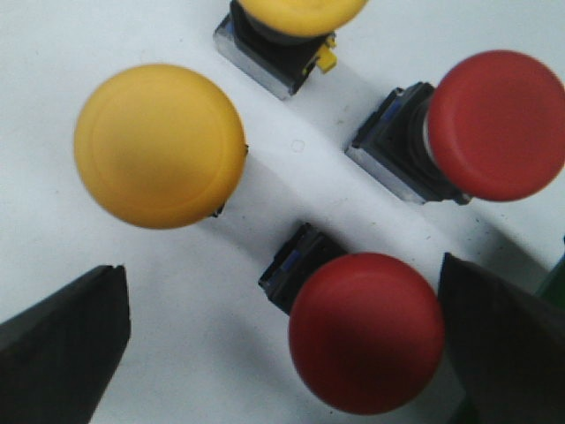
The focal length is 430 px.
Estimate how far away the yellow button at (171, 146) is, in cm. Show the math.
True size ≈ 3.8 cm
Edges: (74, 146), (245, 146)
Apparent size = 245 - 74 = 171 px
Distance = focal length * true size / apparent size = 430 * 3.8 / 171 = 9.6 cm
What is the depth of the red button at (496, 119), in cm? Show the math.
True size ≈ 3.7 cm
Edges: (496, 50), (496, 200)
Apparent size = 200 - 50 = 150 px
Distance = focal length * true size / apparent size = 430 * 3.7 / 150 = 10.6 cm
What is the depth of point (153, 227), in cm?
9.9
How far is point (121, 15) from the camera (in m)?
0.17
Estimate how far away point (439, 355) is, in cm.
10.6
